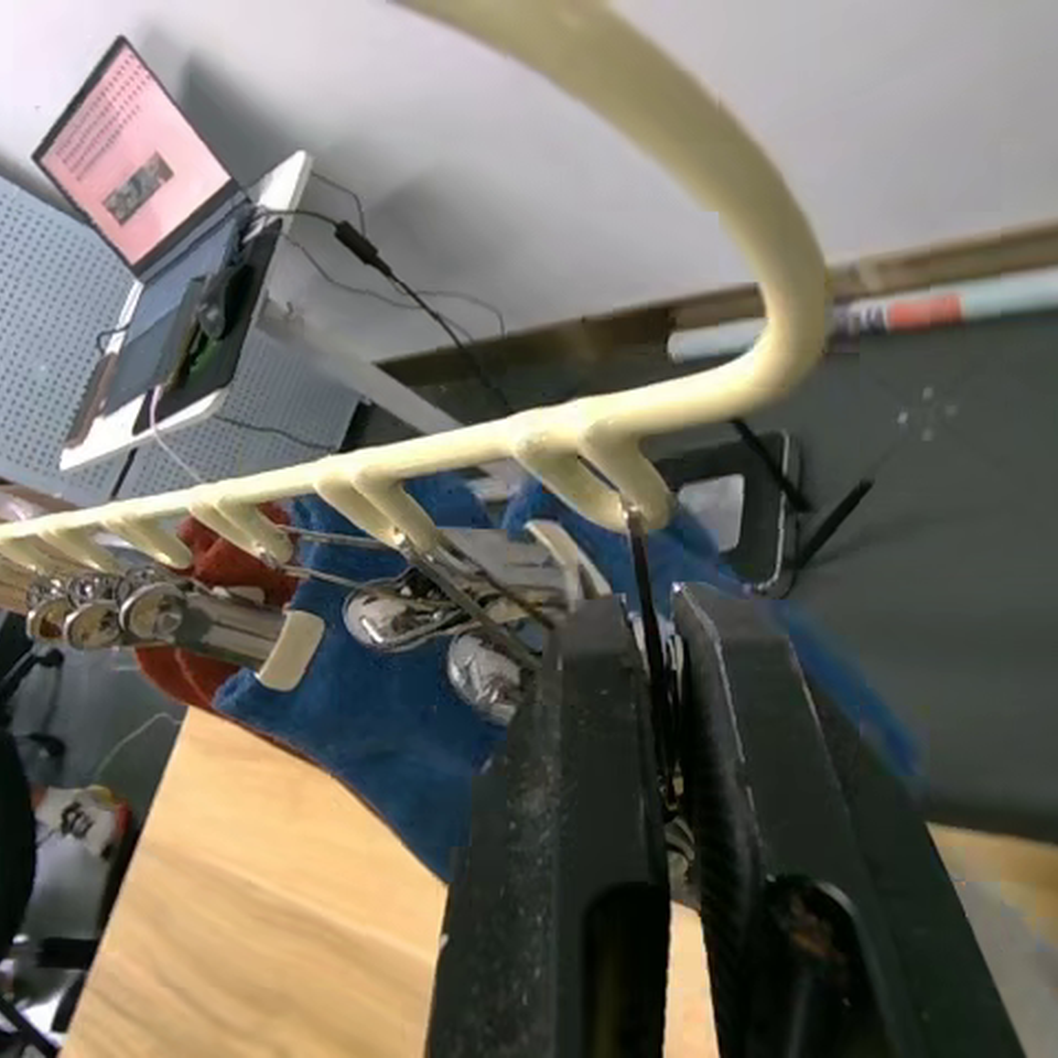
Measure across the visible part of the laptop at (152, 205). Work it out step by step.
Physical size ≈ 46.0 cm
Endpoints: (133, 50), (177, 408)
Size in pixels = √((177 − 133)² + (408 − 50)²) = 361 px
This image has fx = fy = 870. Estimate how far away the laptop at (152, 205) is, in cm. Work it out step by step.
Depth = focal length × physical size ÷ size in pixels = 870 × 46.0 ÷ 361 = 110.9 cm
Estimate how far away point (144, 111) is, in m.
1.137
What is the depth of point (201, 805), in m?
0.601
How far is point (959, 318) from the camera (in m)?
1.127
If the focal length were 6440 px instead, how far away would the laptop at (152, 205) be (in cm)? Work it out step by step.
Depth = focal length × physical size ÷ size in pixels = 6440 × 46.0 ÷ 361 = 820.6 cm
